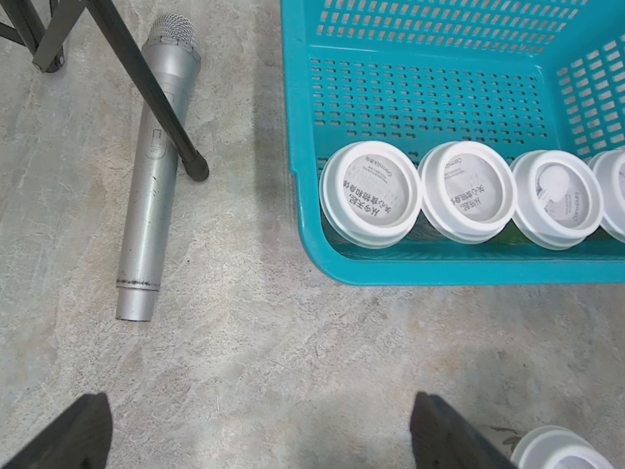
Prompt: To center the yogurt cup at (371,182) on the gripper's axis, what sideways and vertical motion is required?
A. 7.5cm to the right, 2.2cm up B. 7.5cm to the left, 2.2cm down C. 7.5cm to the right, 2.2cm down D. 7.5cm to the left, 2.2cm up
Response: C. 7.5cm to the right, 2.2cm down

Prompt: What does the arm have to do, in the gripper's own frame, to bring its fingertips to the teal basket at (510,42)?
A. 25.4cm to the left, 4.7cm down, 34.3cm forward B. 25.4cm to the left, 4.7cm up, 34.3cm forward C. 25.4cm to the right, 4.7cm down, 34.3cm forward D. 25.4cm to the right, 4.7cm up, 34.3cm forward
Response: D. 25.4cm to the right, 4.7cm up, 34.3cm forward

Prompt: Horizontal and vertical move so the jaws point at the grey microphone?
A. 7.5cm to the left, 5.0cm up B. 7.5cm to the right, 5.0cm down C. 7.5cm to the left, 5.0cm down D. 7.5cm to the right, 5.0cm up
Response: A. 7.5cm to the left, 5.0cm up

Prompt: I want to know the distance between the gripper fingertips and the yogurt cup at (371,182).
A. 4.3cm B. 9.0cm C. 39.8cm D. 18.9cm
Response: D. 18.9cm

